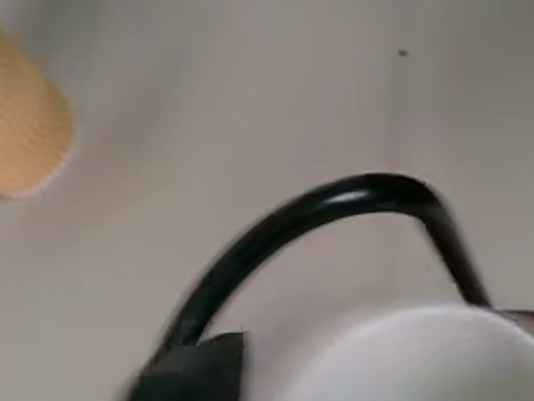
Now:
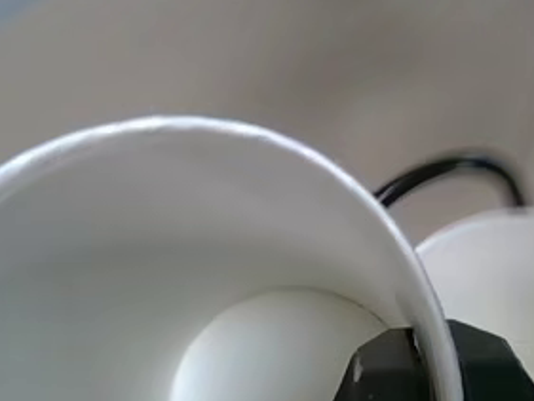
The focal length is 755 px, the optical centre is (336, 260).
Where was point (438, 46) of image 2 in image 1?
out of view
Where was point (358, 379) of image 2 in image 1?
on the gripper
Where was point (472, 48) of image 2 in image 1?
out of view
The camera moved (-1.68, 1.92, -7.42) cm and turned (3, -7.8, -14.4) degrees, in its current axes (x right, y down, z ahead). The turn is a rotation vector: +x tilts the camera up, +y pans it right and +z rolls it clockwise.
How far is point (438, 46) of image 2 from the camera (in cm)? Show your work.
In image 1: out of view, so can't triangulate
Depth by eye ~ 39.6 cm
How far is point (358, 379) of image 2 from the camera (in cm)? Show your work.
In image 1: it moves with the camera, so can't triangulate
Depth by eye ~ 7.5 cm
